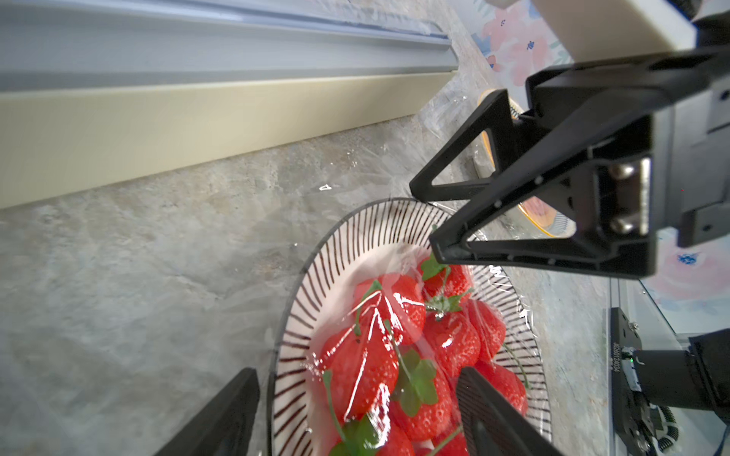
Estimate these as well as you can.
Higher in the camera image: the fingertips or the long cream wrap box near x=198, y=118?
the long cream wrap box near x=198, y=118

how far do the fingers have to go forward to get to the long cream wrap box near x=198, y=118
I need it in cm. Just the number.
6.0

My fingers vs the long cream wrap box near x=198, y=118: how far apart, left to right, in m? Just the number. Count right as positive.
-0.071

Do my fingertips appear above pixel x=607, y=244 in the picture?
no

